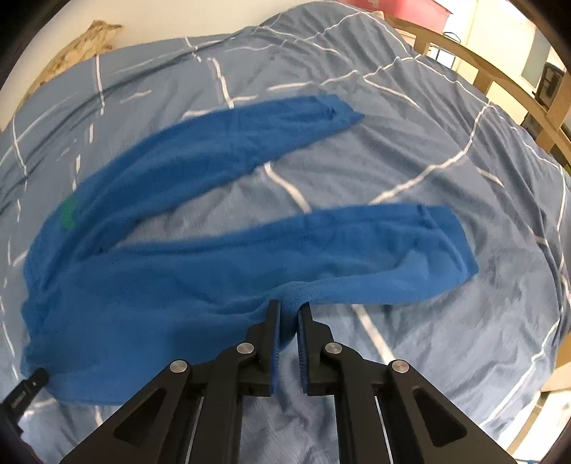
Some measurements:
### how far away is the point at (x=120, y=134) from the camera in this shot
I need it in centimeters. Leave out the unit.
25.7

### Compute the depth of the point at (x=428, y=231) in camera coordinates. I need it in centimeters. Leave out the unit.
18.9

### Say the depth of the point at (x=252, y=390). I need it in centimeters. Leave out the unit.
6.1

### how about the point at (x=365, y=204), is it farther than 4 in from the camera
yes

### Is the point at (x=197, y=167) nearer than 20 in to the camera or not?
yes

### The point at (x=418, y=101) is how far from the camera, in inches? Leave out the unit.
13.0

